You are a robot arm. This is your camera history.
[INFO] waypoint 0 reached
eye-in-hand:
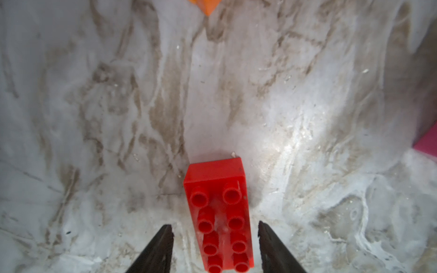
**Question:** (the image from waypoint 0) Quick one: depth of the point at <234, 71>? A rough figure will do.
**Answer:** Depth: 0.08 metres.

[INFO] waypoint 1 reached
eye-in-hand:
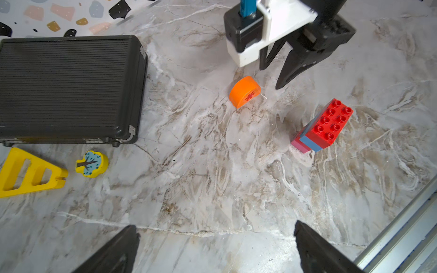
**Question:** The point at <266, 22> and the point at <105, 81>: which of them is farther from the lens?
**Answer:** Probably the point at <105, 81>.

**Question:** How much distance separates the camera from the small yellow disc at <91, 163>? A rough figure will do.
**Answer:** It's 0.31 metres away.

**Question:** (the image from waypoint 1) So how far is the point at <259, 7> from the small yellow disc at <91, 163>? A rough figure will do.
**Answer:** 0.36 metres or so.

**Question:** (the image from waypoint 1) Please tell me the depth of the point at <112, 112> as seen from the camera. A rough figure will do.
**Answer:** Somewhere near 0.28 metres.

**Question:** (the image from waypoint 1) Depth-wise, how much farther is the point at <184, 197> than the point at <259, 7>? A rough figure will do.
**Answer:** by 0.14 metres

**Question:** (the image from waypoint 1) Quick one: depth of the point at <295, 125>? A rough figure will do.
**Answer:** About 0.33 metres from the camera.

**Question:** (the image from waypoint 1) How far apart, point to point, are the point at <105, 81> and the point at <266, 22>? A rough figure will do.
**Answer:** That's roughly 0.30 metres.

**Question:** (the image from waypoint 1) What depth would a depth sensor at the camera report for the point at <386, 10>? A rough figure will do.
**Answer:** Depth: 0.42 metres.

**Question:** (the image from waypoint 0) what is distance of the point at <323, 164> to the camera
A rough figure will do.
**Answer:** It's roughly 0.10 metres from the lens.

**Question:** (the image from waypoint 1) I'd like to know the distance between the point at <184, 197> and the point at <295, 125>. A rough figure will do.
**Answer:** Around 0.26 metres, point to point.

